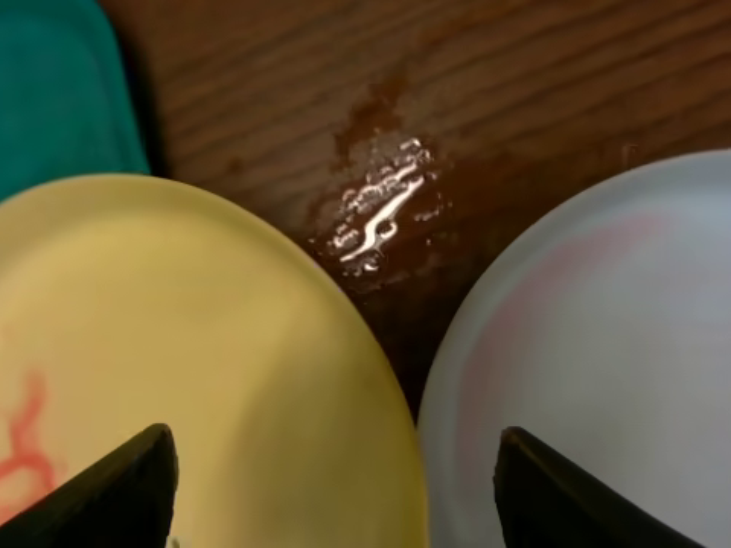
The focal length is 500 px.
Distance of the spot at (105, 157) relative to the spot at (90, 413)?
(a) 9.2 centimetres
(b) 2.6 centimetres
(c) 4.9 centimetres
(a) 9.2 centimetres
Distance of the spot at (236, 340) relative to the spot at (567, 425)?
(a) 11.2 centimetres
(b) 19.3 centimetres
(a) 11.2 centimetres
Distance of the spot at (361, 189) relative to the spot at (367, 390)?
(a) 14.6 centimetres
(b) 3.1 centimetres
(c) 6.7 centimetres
(c) 6.7 centimetres
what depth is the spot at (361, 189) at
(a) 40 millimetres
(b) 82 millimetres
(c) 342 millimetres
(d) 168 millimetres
(d) 168 millimetres
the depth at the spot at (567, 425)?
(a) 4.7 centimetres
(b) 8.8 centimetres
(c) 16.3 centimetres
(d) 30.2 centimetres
(c) 16.3 centimetres
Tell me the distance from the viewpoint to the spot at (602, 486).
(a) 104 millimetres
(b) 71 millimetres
(b) 71 millimetres
